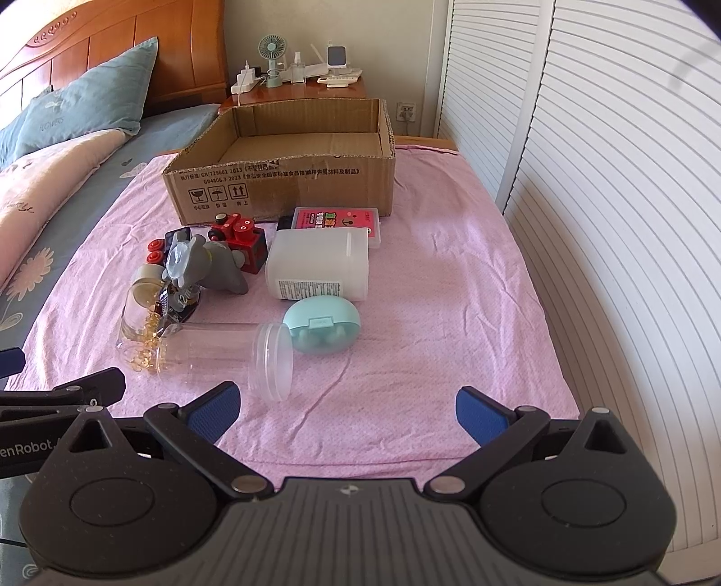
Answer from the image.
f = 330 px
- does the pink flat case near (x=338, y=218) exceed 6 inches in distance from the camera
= Yes
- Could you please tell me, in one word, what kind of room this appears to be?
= Bedroom
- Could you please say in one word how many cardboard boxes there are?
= One
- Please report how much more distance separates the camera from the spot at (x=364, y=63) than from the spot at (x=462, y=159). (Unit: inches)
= 24.7
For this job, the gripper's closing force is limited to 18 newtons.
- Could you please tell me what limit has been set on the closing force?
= 18 newtons
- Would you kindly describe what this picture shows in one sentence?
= A gripper with blue pads faces a pink cloth holding an open cardboard box, a clear bottle lying on its side, a white container, a teal rounded case, a grey elephant-like figure and a few other small items, with a bed to the left and white slatted doors to the right.
